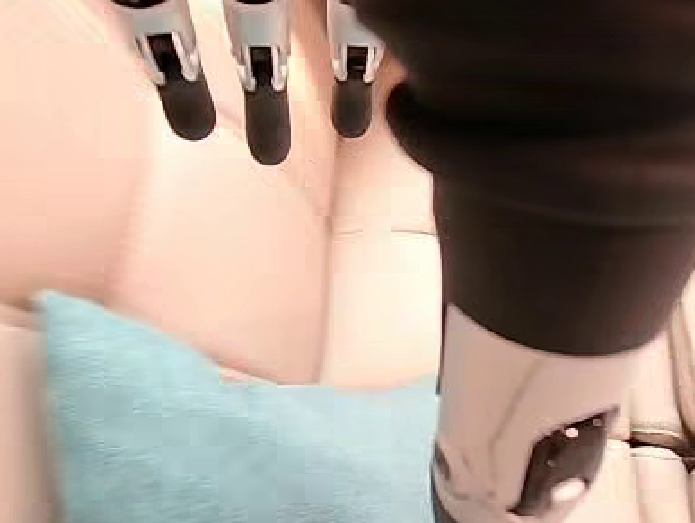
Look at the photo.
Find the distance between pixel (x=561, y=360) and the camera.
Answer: about 0.085 meters
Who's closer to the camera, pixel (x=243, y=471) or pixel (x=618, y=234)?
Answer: pixel (x=618, y=234)
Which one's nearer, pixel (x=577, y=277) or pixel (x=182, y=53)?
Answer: pixel (x=577, y=277)
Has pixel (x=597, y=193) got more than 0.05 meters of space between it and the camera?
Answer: yes
